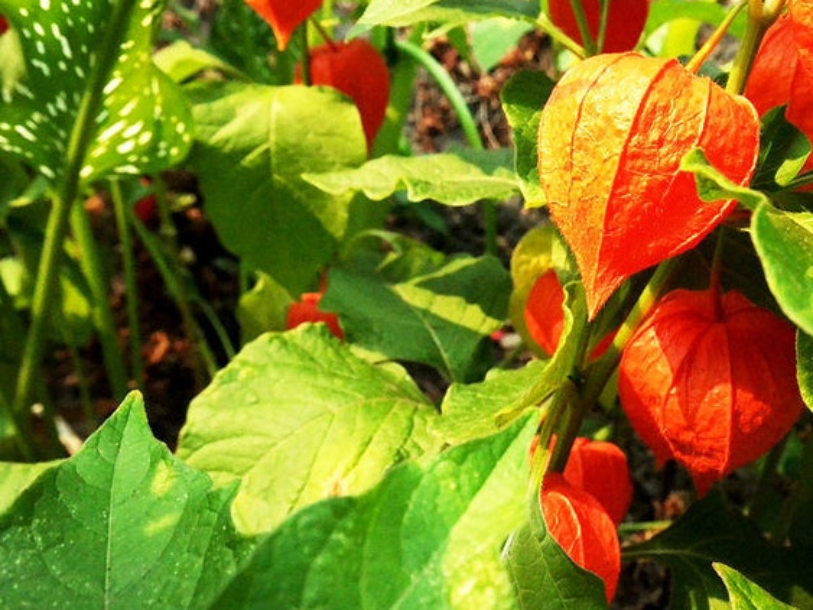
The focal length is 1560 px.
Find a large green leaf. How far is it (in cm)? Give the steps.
Position in the image: (303, 424)
Edges: (179, 450), (425, 401)
Span in the image = √((425 - 179)² + (450 - 401)²) = 251 px
Physical span ≈ 6.4 cm
Distance = focal length × physical span / span in the image = 1560 × 6.4 / 251 = 39.8 cm
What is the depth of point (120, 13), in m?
0.437
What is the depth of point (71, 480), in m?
0.301
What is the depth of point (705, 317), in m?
0.365
